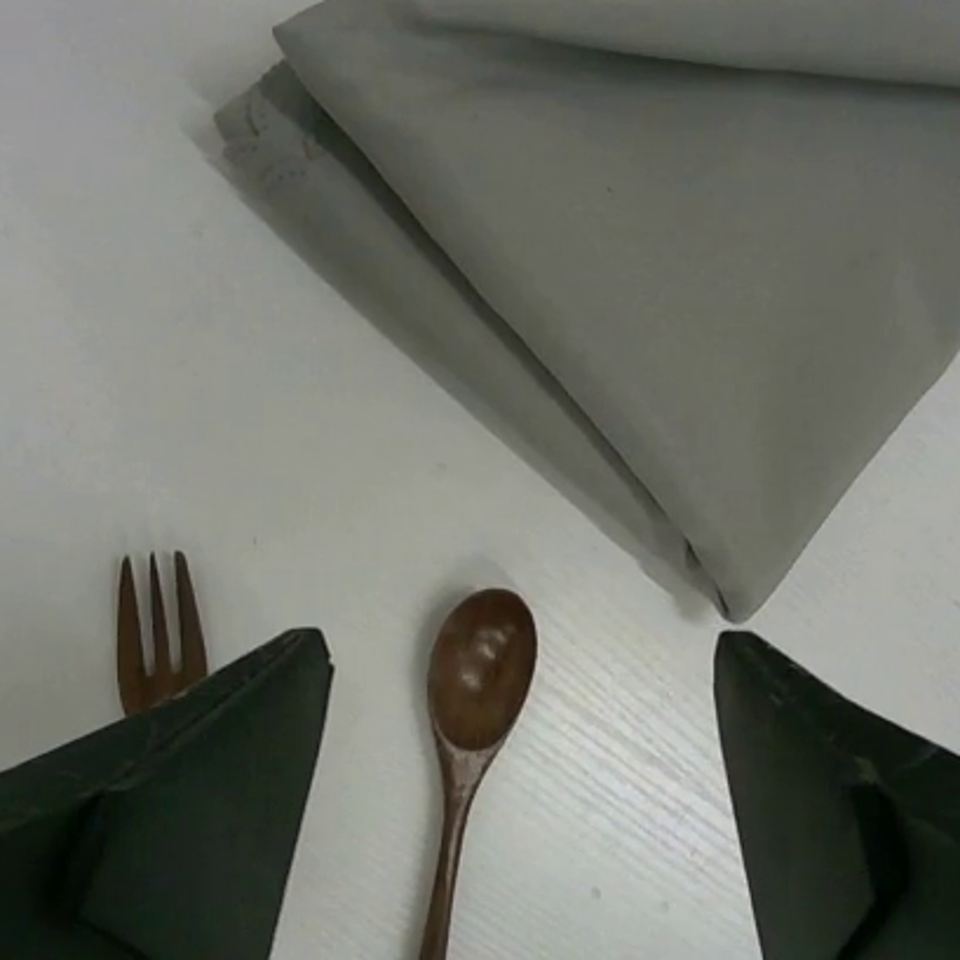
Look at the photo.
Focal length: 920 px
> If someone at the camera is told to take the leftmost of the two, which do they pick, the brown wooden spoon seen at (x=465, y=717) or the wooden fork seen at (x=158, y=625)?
the wooden fork
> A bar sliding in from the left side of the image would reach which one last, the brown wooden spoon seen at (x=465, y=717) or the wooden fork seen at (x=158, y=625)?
the brown wooden spoon
